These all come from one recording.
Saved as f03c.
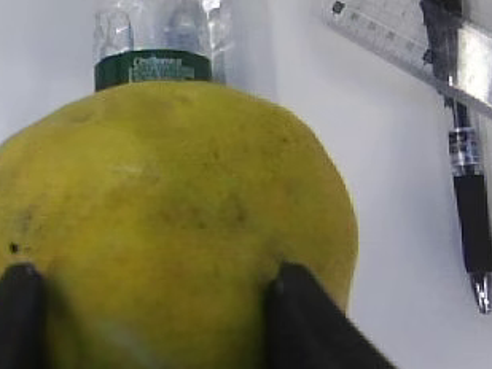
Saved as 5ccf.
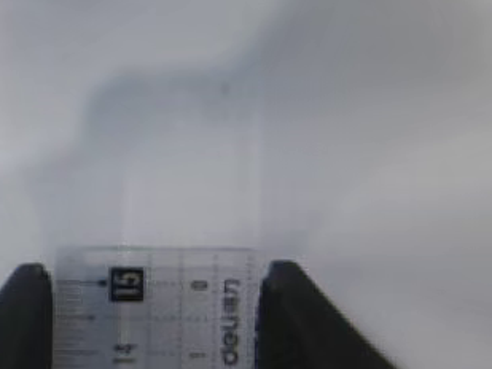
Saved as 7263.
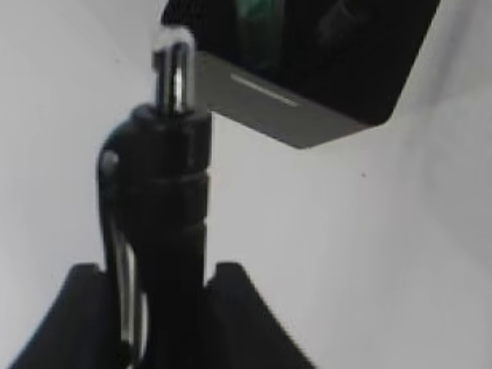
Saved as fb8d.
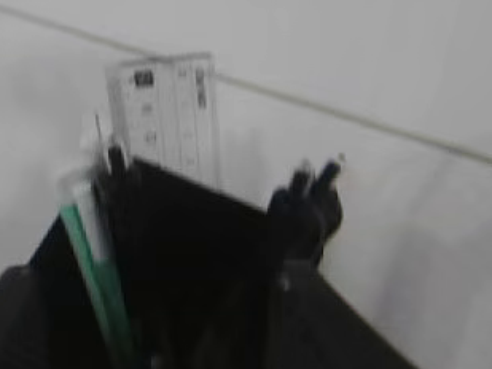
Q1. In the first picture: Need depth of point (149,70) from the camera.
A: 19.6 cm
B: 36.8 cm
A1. B: 36.8 cm

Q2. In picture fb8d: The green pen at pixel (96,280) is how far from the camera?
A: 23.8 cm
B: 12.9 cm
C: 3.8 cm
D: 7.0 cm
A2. A: 23.8 cm

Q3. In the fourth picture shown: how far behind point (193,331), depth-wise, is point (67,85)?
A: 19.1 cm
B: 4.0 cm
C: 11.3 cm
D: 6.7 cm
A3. C: 11.3 cm

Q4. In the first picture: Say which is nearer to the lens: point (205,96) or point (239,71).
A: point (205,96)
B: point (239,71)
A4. A: point (205,96)

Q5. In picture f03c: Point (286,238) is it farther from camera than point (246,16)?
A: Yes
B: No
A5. B: No

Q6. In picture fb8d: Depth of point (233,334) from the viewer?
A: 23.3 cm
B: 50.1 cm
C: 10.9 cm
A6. A: 23.3 cm

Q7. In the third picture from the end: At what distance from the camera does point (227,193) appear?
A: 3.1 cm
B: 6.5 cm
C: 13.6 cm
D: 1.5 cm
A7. C: 13.6 cm

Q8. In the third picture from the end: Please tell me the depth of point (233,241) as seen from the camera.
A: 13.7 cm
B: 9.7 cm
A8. A: 13.7 cm

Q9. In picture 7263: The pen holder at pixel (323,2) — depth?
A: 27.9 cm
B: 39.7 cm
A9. A: 27.9 cm

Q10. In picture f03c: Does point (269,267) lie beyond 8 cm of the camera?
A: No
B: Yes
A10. B: Yes

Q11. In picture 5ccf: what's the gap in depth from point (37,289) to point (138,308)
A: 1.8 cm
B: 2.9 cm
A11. B: 2.9 cm

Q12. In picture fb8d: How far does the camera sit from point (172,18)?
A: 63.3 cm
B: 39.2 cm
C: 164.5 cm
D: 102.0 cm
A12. B: 39.2 cm

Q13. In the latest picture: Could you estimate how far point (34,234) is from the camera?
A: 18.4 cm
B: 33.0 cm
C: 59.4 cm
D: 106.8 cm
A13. B: 33.0 cm

